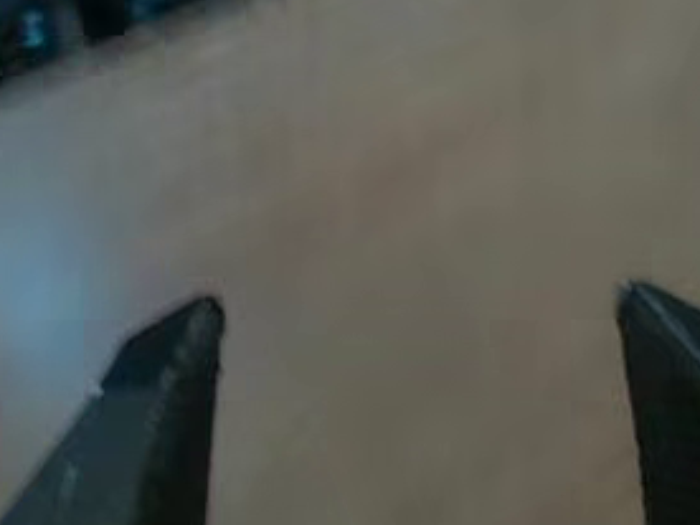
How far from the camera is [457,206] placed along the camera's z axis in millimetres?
410

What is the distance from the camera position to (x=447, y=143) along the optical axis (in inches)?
18.00

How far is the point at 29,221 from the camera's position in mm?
443

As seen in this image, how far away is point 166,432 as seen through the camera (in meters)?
0.082

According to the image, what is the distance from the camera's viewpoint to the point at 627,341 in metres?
0.108

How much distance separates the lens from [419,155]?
0.449 m

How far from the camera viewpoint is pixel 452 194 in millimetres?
418
